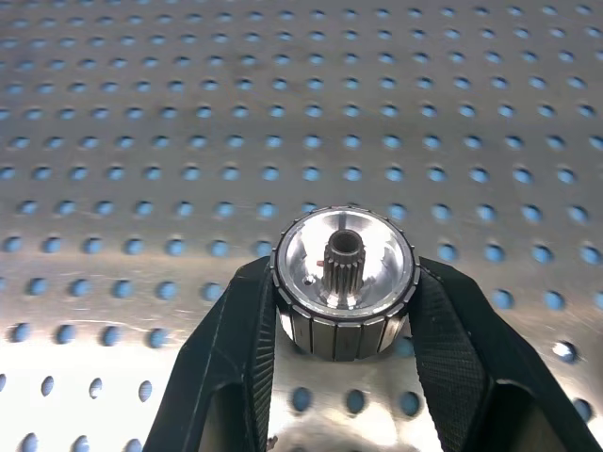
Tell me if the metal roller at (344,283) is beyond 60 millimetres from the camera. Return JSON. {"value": true}
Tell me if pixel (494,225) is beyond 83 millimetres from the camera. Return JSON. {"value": true}
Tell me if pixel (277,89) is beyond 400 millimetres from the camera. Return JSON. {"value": false}
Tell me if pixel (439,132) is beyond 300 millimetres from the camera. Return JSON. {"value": false}
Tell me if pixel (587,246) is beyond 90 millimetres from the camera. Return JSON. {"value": true}
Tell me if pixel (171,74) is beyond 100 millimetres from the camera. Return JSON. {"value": true}
